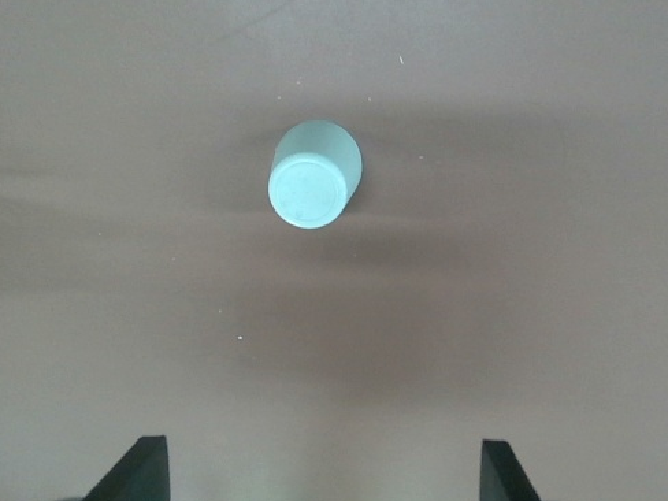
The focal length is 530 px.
> Seen from the camera, which is farther off, the point at (310, 170) or the point at (173, 140)? Return JSON.
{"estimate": "point at (173, 140)"}
> the camera and the point at (129, 125) more than 220 mm apart? Return JSON.
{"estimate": true}
> camera distance: the point at (389, 3) less than the point at (71, 290)? Return JSON.
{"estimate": true}
> distance the point at (71, 290) and the point at (375, 14)
(Unit: mm) Return JSON.
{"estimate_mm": 377}
> distance from camera to the point at (375, 14)? (Unit: mm) Return JSON.
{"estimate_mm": 408}
> From where this photo was taken, how far away is the point at (118, 60)? (Unit: mm) Return JSON.
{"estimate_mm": 436}
